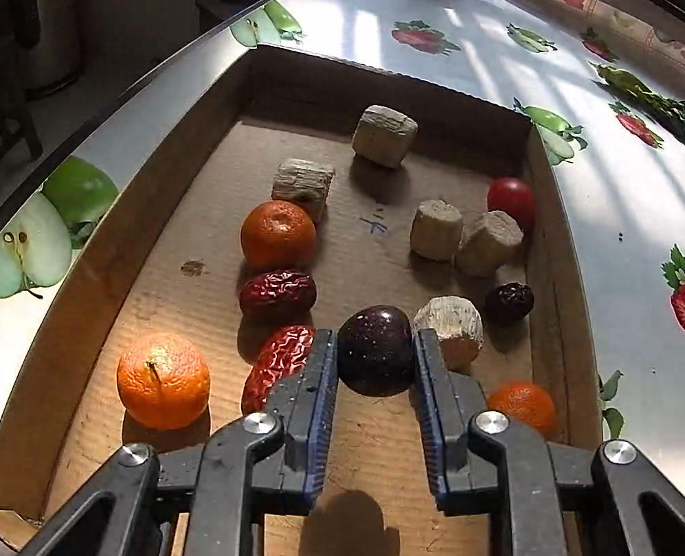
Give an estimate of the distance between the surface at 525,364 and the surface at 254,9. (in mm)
340

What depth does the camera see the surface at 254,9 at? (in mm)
305

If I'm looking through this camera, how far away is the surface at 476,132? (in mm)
263

